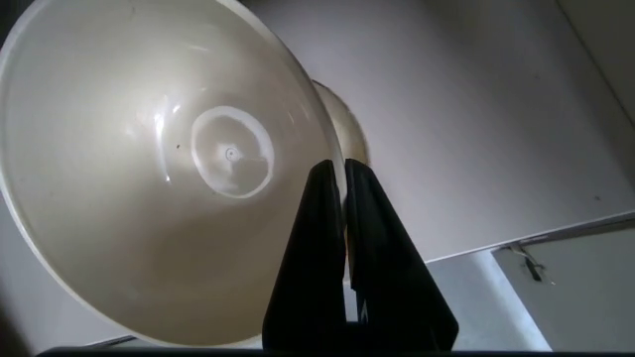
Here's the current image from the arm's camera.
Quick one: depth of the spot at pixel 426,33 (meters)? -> 0.21 meters
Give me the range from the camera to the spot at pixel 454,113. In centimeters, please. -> 19 centimeters
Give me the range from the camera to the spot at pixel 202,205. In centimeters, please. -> 18 centimeters
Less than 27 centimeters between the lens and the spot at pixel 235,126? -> yes
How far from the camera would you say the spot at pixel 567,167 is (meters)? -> 0.17 meters
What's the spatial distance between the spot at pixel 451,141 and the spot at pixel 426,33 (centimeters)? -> 8 centimeters
